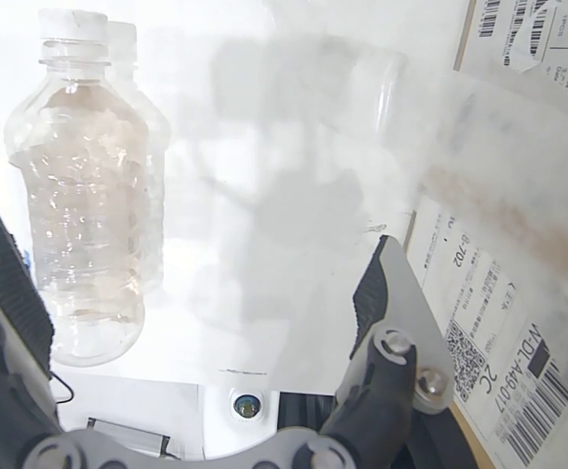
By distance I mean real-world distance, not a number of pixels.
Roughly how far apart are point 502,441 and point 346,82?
17.4cm

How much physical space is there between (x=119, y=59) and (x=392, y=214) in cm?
18.4

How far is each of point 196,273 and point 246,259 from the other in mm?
36

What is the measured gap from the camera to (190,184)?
0.705ft

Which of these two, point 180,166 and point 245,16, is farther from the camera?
point 180,166

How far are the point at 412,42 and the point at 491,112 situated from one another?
5.6 cm

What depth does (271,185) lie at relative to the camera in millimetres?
223

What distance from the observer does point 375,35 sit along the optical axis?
19.5 centimetres

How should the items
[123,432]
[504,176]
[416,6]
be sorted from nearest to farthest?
[504,176] → [416,6] → [123,432]

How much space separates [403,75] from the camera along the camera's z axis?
0.678 feet

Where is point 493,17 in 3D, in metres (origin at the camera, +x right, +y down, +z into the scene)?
(0.092, -0.095, 0.175)

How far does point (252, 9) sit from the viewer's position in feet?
0.59

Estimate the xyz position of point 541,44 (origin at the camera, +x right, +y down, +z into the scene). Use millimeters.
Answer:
(94, -69, 148)

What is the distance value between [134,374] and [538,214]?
27.4cm

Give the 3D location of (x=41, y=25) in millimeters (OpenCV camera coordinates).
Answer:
(-124, -110, 162)

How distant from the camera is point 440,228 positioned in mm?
214

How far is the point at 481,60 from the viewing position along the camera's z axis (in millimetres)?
183

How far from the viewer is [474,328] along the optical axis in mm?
181

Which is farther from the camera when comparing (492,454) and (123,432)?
(123,432)

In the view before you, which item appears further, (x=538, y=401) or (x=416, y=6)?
(x=416, y=6)

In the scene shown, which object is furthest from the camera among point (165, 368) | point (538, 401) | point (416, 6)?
point (165, 368)

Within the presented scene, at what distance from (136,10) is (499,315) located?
0.706 ft

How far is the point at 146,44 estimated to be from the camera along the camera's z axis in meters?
0.18
